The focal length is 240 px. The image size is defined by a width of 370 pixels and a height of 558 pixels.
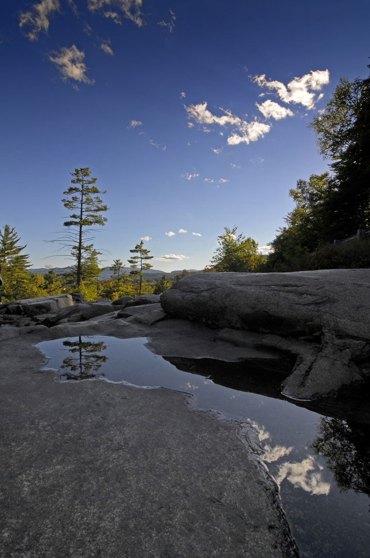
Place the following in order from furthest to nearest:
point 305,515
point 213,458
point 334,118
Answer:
point 334,118, point 213,458, point 305,515

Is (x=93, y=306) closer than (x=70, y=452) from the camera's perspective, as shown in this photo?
No

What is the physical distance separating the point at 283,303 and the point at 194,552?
442 centimetres

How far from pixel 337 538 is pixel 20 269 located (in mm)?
52417

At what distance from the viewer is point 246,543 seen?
135 centimetres

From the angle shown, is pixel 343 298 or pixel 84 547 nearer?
pixel 84 547

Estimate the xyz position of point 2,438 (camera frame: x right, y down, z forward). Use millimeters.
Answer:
(-1673, 1467, 2215)

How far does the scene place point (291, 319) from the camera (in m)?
4.88

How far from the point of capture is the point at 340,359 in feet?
12.5

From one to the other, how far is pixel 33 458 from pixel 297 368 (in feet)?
11.6

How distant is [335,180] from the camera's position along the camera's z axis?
19266mm

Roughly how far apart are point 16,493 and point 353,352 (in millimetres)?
4465

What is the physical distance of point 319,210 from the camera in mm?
18766

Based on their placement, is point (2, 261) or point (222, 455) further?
point (2, 261)

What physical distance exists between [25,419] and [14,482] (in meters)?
0.90

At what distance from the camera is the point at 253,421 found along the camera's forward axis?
2592mm

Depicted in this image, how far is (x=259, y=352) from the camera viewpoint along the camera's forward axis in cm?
474

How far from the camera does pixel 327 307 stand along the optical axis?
4.63m

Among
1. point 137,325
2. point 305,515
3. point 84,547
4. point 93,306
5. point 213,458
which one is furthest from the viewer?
point 93,306

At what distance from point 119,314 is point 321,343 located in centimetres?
584

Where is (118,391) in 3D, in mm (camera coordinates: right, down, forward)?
(-889, 1499, 3221)

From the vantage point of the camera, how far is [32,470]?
6.08ft

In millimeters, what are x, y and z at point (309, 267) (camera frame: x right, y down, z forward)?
(6197, -551, 11969)
